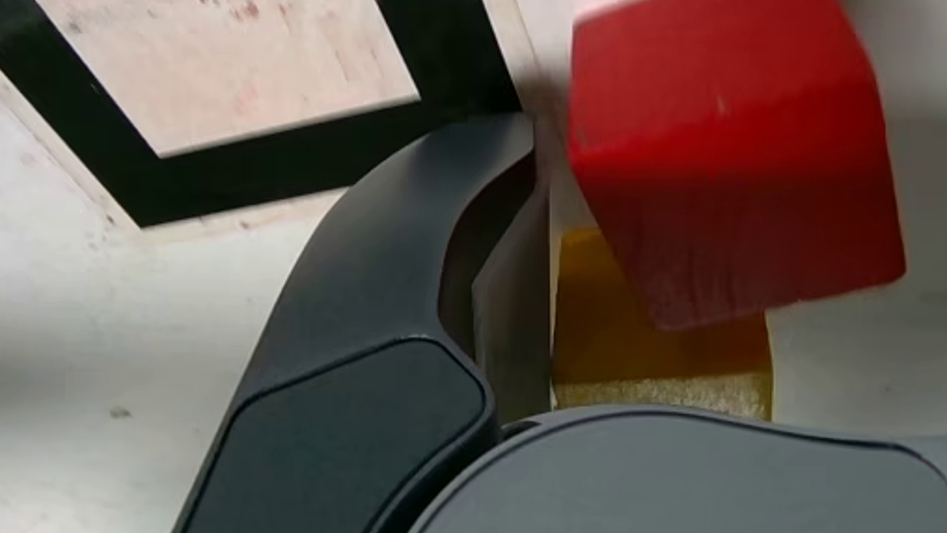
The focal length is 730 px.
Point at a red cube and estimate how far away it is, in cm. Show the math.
Pixel: (727, 148)
Endpoints: (587, 199), (879, 101)
Size in pixels = √((879 − 587)² + (199 − 101)²) = 308 px
Actual size ≈ 4.0 cm
Distance = focal length × actual size / size in pixels = 730 × 4.0 / 308 = 9.5 cm
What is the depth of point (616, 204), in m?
0.106
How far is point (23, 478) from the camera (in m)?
0.267
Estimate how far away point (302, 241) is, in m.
0.170
